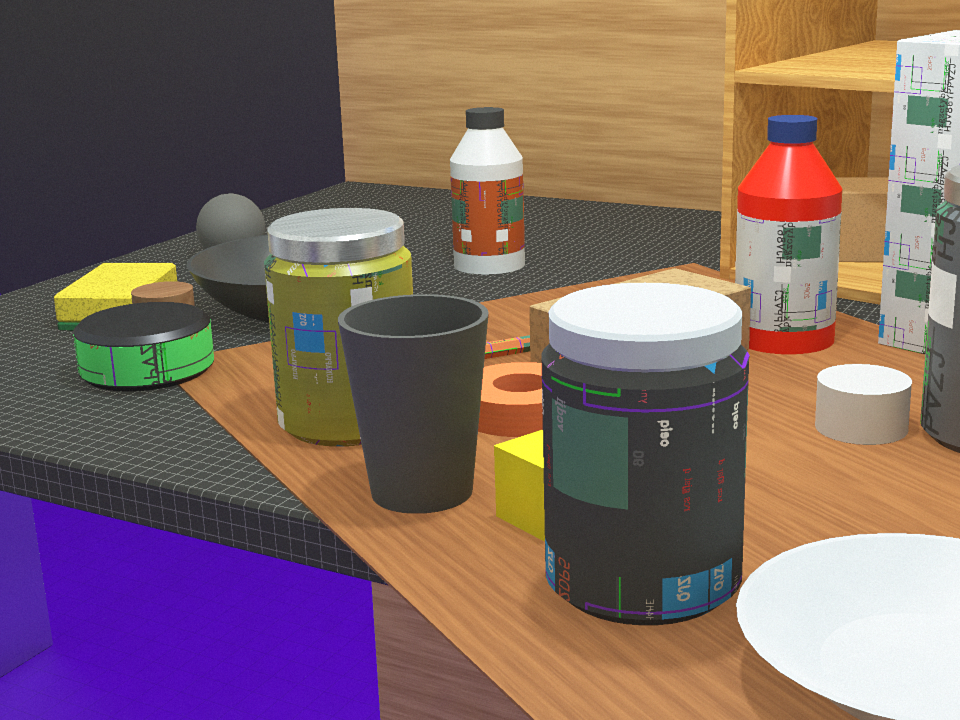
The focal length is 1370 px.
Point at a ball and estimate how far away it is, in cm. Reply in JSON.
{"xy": [228, 220], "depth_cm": 111.3}
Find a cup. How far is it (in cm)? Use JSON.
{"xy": [417, 396], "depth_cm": 63.3}
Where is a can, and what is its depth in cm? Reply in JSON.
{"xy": [143, 346], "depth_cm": 82.9}
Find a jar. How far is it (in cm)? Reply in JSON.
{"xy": [310, 303], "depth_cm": 71.5}
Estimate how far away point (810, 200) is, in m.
0.837
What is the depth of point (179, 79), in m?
3.651
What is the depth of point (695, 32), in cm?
124.4
